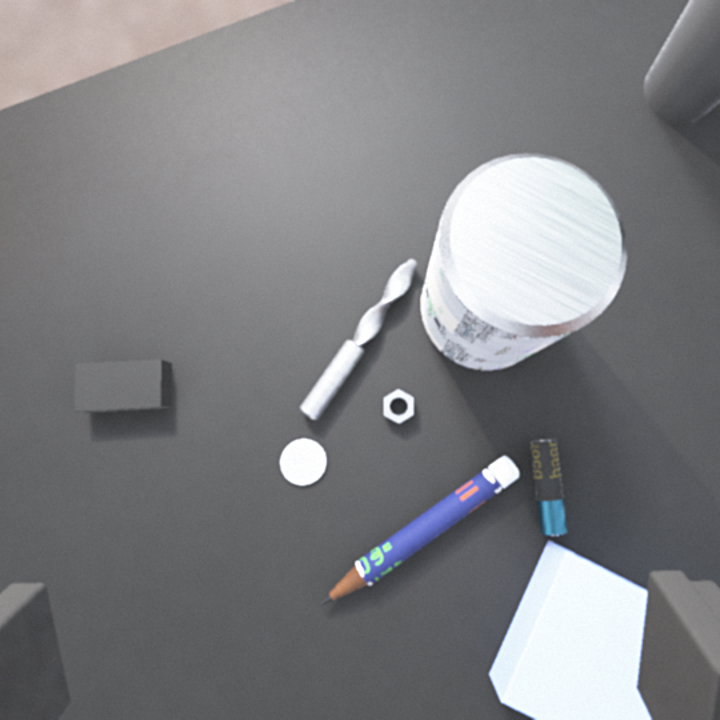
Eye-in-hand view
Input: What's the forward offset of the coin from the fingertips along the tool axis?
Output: 0.188 m
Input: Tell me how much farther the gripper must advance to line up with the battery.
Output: 0.178 m
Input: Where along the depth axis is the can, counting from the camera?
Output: 0.196 m
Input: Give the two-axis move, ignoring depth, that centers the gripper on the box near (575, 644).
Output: 0.087 m right, then 0.128 m down
